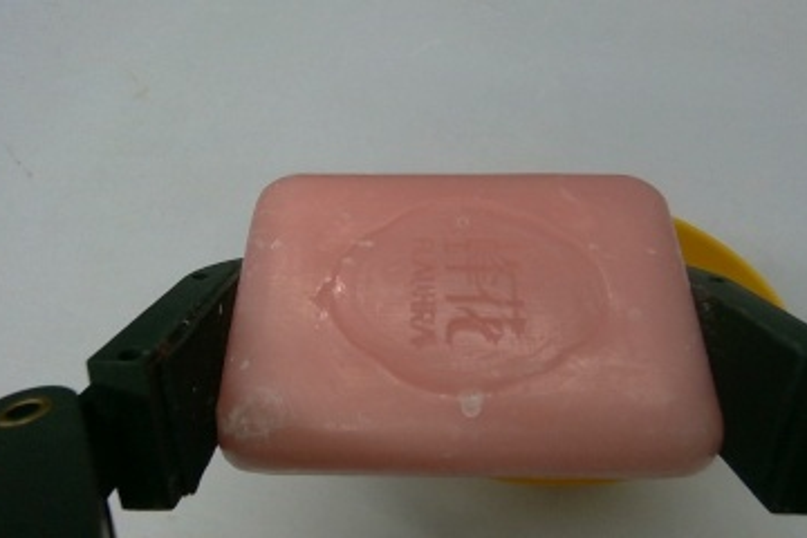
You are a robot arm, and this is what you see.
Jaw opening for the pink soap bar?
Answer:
~4.8 cm
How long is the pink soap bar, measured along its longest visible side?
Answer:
~7.2 cm
